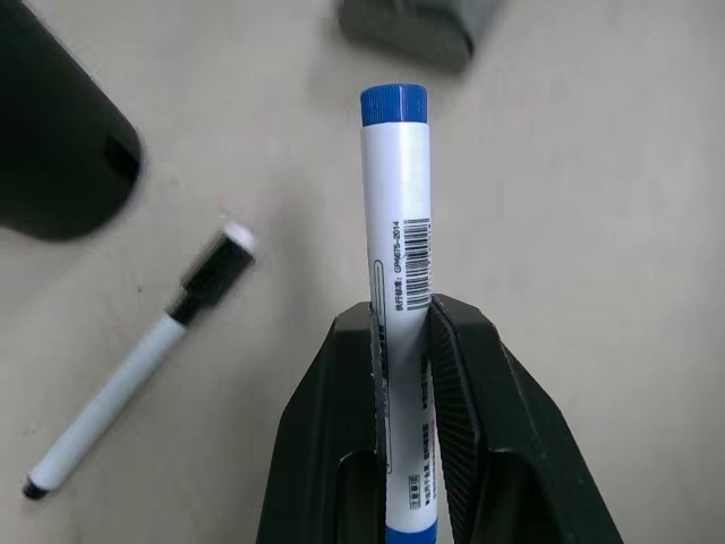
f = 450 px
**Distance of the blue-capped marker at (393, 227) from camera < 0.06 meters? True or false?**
false

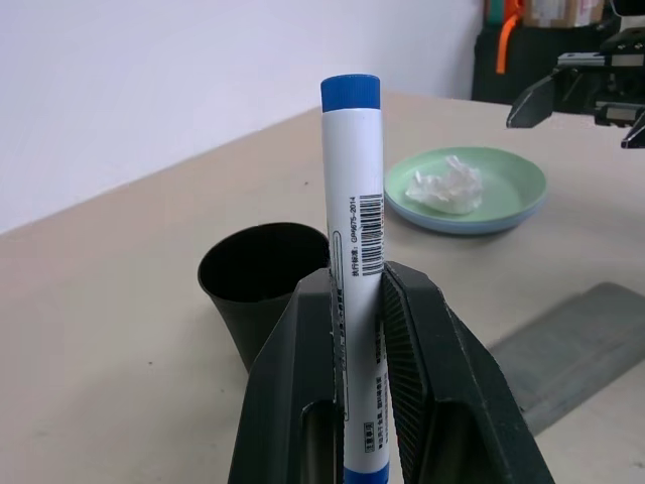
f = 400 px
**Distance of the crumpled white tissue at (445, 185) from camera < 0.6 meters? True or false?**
true

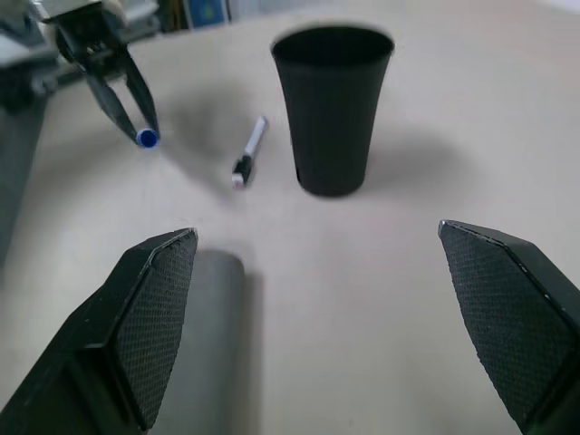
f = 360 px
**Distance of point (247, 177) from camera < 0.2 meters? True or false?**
false

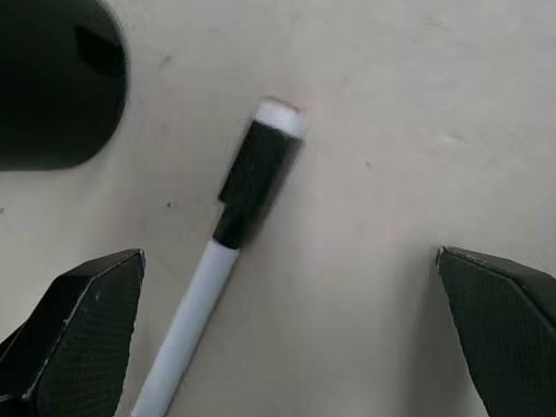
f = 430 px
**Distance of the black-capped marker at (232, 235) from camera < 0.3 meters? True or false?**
true

